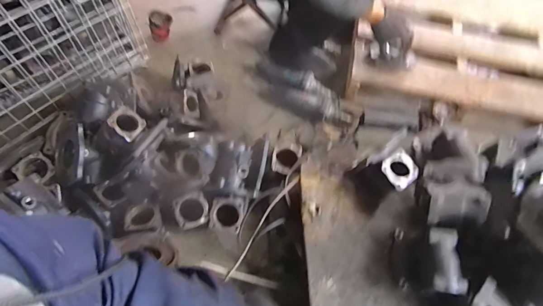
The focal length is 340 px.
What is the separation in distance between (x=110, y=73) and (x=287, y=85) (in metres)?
0.569

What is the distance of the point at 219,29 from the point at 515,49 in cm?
110.9

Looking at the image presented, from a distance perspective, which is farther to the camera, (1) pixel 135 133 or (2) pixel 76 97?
(2) pixel 76 97

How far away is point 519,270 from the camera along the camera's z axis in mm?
717

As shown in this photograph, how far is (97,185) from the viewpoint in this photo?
861 millimetres

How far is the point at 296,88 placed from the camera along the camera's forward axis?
1150 mm

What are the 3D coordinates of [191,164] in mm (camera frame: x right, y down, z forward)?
(-201, 28, 851)

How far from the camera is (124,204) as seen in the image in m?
0.847

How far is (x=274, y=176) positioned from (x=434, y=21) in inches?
36.81

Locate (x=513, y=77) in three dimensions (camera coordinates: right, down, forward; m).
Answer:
(0.858, -0.268, 1.198)

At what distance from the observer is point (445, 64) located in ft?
3.983

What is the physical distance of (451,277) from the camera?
0.702m

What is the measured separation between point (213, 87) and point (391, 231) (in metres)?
0.654

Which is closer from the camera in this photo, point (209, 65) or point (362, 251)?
point (362, 251)

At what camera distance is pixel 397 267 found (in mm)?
794

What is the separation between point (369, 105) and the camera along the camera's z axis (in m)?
1.172

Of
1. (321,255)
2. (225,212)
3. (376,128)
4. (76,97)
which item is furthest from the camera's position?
(376,128)

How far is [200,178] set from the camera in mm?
848

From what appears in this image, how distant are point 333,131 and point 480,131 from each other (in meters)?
0.509

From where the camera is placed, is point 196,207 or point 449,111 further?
point 449,111

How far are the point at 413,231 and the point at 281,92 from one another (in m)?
0.601

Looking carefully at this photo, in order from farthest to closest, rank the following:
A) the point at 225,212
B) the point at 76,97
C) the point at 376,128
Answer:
the point at 376,128, the point at 76,97, the point at 225,212

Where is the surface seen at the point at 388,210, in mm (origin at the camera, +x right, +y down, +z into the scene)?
(304, 151, 884)
